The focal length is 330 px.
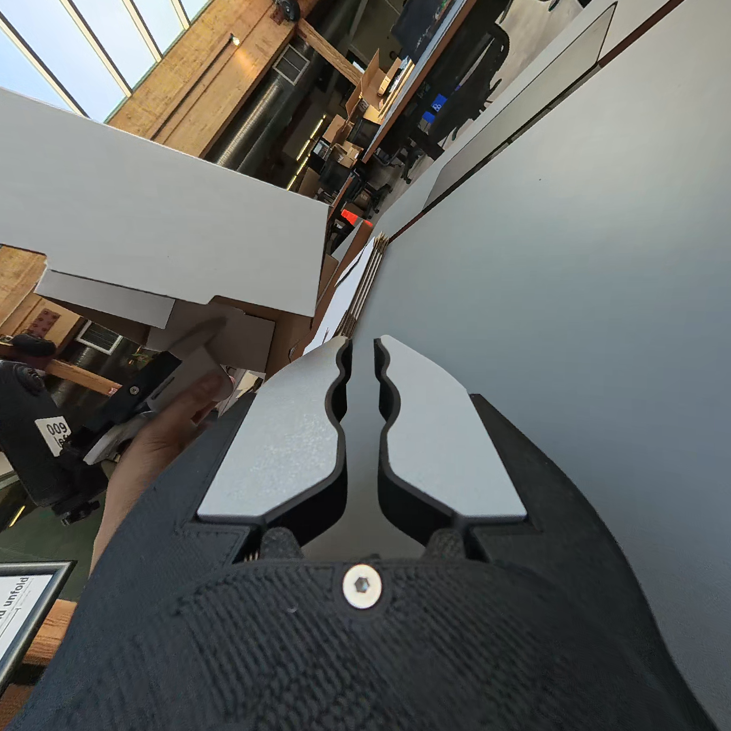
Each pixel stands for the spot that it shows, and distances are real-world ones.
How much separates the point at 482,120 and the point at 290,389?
54.8 centimetres

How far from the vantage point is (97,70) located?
4401mm

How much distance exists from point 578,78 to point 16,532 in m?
5.169

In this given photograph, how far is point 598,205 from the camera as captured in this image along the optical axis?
0.188 metres

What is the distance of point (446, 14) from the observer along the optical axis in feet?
6.195

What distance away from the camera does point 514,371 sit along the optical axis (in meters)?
0.181

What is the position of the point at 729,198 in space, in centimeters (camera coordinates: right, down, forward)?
(14.4, -6.7, 12.9)

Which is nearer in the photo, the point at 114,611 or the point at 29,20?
the point at 114,611

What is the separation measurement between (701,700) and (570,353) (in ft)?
0.382

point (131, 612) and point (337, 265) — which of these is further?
point (337, 265)

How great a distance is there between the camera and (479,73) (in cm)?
180.8

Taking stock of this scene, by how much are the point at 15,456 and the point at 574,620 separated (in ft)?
1.076

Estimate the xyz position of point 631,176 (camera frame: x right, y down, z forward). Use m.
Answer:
(0.146, -0.104, 0.178)

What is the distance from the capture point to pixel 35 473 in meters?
0.229

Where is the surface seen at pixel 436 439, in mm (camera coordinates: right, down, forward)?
(17, 18, 81)

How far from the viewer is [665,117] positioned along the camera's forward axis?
0.582 feet

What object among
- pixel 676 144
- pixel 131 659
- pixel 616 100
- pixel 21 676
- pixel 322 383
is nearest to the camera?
pixel 131 659

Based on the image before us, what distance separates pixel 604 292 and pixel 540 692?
0.168m

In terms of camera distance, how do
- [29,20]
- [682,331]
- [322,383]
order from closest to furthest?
[322,383]
[682,331]
[29,20]

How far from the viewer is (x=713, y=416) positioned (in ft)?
0.337

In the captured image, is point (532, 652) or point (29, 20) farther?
point (29, 20)

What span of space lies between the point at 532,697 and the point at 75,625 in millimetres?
64

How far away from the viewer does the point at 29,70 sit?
3792mm
